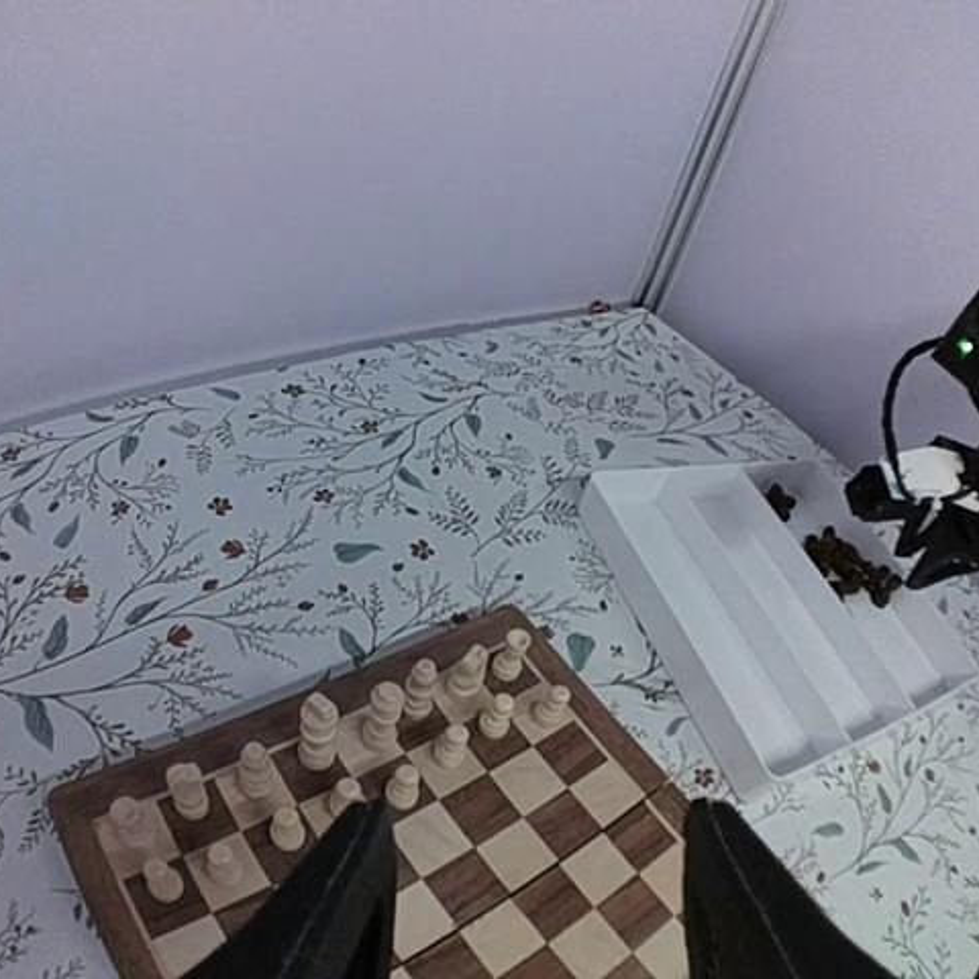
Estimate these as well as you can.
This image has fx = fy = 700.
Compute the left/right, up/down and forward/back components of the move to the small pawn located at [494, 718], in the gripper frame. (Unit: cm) Move 2.3 centimeters left, 17.0 centimeters down and 19.4 centimeters forward.
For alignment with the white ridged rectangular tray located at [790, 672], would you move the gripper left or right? Hmm, right.
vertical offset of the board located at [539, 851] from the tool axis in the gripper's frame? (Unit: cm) For the arm to point straight at the board located at [539, 851], its up/down shift in the gripper's frame is 20.6 centimeters down.
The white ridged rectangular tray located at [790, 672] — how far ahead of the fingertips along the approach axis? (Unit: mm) About 286 millimeters along the axis.
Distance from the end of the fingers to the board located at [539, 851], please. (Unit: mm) About 246 millimeters from the board located at [539, 851].
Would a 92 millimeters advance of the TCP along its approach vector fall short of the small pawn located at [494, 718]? yes
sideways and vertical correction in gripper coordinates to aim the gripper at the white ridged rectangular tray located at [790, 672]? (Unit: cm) Go 17.4 centimeters right and 22.5 centimeters down.
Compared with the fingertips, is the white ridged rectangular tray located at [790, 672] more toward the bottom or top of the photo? The white ridged rectangular tray located at [790, 672] is nearer the top of the photo than the fingertips.
